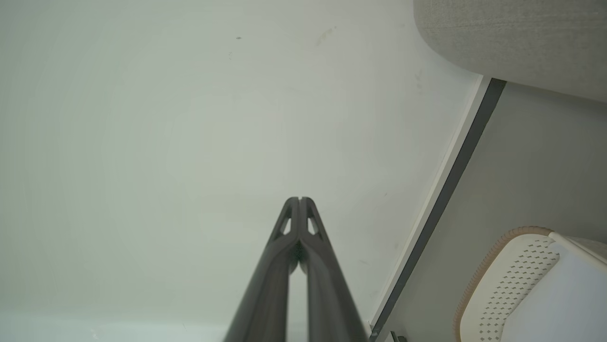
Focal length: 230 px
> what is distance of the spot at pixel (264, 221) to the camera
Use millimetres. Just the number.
688
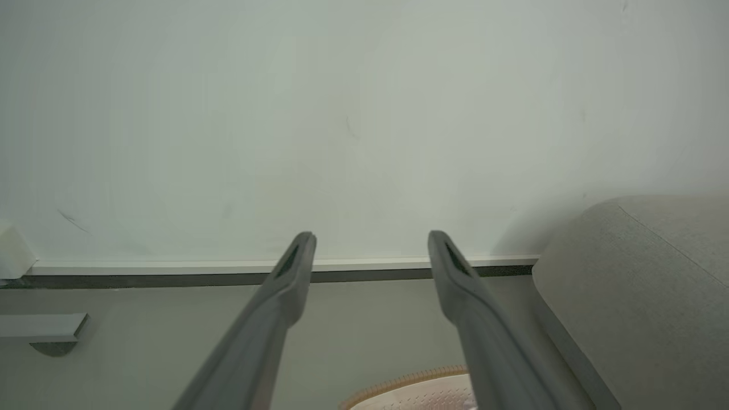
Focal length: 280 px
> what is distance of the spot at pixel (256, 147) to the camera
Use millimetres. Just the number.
440
